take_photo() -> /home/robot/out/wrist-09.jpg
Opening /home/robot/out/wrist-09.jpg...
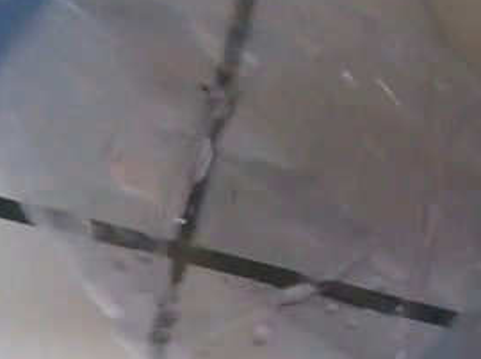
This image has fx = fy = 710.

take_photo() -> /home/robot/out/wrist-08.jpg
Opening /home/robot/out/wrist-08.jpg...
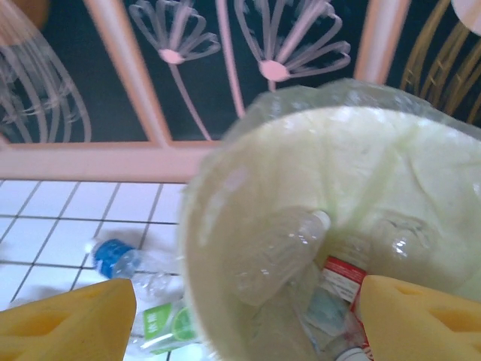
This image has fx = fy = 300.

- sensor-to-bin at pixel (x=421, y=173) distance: 11.4 in
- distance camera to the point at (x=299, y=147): 12.0 in
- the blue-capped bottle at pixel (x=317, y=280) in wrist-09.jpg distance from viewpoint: 5.7 in
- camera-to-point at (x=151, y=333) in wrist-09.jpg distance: 5.7 in
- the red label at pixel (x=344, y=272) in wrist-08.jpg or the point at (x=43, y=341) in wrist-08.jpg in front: the point at (x=43, y=341) in wrist-08.jpg
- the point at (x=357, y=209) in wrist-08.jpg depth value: 14.4 in
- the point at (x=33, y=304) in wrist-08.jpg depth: 2.8 in
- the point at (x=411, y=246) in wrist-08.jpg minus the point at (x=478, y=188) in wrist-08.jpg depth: 3.4 in
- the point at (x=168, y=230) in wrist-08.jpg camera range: 22.4 in
